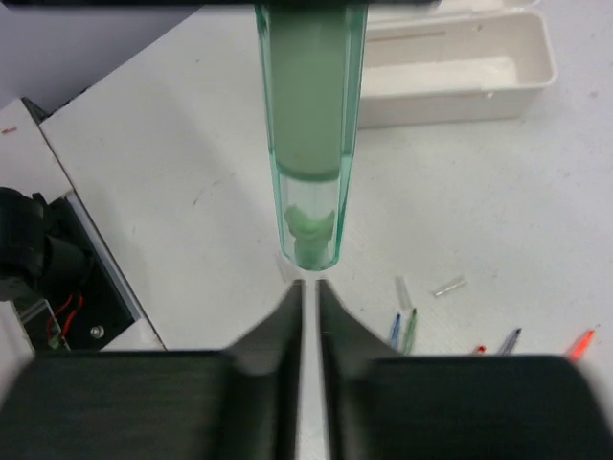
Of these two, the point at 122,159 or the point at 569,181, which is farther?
the point at 122,159

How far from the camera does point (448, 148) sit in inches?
16.47

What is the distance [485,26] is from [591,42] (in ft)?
0.458

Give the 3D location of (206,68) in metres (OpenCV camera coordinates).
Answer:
(-0.146, -0.227, 0.509)

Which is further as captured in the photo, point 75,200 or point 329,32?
point 75,200

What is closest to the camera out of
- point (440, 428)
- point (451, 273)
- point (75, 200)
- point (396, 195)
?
point (440, 428)

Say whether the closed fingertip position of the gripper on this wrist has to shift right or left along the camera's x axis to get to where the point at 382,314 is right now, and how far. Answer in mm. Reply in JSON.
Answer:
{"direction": "right", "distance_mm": 69}

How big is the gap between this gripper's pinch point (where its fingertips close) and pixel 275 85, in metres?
0.078

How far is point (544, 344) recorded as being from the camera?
1.122 feet

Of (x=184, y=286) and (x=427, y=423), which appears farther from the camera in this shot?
(x=184, y=286)

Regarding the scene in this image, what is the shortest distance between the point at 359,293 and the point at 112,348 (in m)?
0.268

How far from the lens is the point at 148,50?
0.538m

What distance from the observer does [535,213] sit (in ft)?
1.250

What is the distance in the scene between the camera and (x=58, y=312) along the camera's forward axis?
41.5 cm

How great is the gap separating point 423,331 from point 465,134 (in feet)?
0.730

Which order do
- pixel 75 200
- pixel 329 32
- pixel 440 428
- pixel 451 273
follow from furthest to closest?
pixel 75 200, pixel 451 273, pixel 329 32, pixel 440 428

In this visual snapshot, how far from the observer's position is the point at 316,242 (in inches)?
4.83

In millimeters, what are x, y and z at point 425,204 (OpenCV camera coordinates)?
(119, -33, 402)

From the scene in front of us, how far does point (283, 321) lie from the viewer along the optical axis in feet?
0.330

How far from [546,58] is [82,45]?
0.593m

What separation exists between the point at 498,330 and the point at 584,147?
0.220 m

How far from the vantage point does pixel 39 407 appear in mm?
32

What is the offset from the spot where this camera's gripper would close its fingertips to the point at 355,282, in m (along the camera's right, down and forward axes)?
(0.044, 0.030, 0.238)

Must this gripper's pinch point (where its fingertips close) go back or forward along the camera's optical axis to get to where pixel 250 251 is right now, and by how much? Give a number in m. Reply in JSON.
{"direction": "forward", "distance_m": 0.266}

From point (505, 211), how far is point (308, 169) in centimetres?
34.3

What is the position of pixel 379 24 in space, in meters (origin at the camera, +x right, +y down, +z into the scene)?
(0.072, -0.231, 0.409)

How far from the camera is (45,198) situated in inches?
18.61
